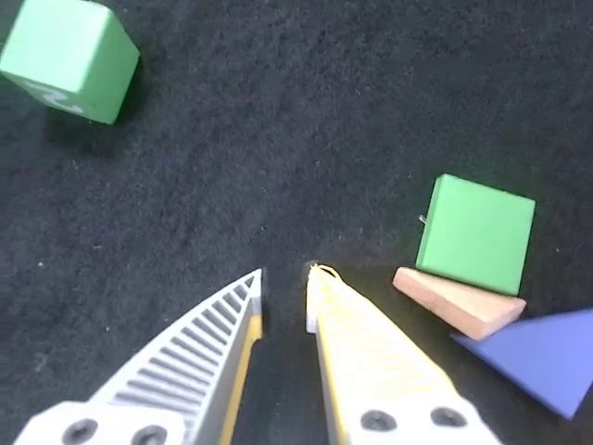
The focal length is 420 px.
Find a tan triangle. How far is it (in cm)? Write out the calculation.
Location: (461, 304)
Edge pixels: (405, 294), (510, 322)
Size in pixels = sqrt((510 - 405)^2 + (322 - 294)^2) = 109 px
True size ≈ 3.5 cm
Distance = focal length * true size / size in pixels = 420 * 3.5 / 109 = 13.5 cm
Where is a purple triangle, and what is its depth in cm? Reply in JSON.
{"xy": [544, 357], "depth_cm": 14.0}
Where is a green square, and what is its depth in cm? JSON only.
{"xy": [475, 234], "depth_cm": 14.4}
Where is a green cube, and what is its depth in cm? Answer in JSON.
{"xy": [69, 60], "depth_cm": 12.5}
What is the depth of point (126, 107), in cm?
15.2
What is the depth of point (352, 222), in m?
0.150
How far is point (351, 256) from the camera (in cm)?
14.9
